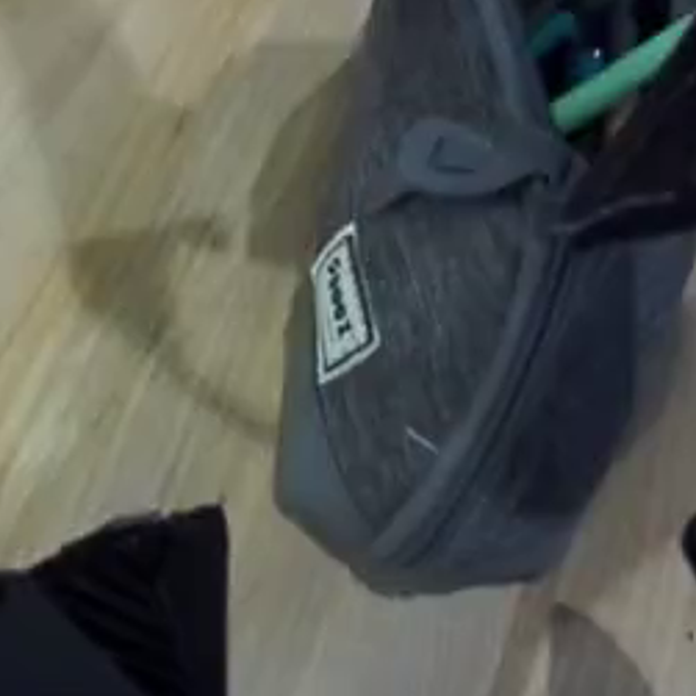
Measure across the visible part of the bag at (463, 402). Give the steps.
Real size ≈ 12.0 cm
Edges: (417, 591), (542, 85)
Apparent size = sqrt((542 - 417)^2 + (591 - 85)^2) = 521 px
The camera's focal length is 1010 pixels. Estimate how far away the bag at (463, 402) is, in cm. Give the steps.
Depth = focal length * real size / apparent size = 1010 * 12.0 / 521 = 23.3 cm
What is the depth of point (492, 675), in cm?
25.5
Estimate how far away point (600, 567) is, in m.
0.272
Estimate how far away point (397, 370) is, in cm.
23.0
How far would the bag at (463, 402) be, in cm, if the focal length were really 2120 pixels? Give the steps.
Depth = focal length * real size / apparent size = 2120 * 12.0 / 521 = 48.8 cm
